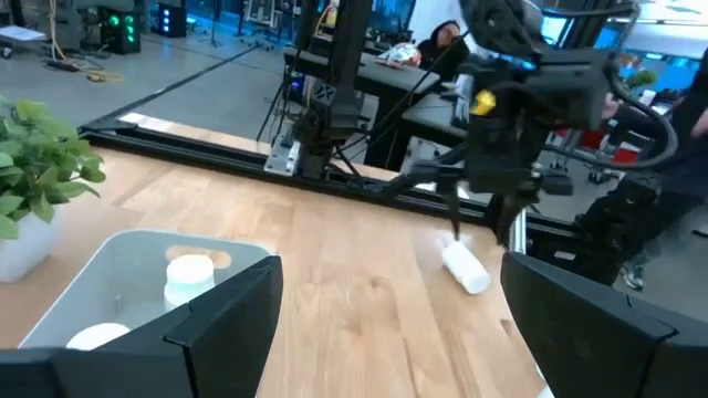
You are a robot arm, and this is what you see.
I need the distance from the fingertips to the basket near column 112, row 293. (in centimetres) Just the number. 30.0
